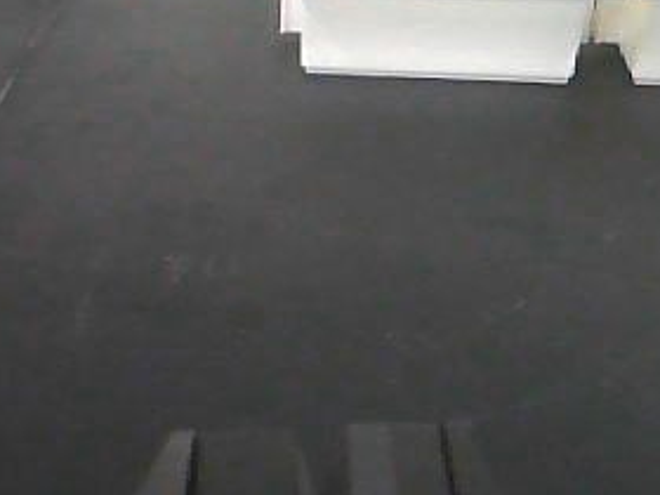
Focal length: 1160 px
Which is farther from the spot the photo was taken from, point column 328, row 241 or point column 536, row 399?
point column 328, row 241

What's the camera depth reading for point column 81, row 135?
~499 millimeters

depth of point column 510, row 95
~541 millimeters

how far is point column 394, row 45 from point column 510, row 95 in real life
~58 millimeters

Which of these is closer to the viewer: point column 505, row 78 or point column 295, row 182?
point column 295, row 182

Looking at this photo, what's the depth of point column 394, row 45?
~545 millimeters

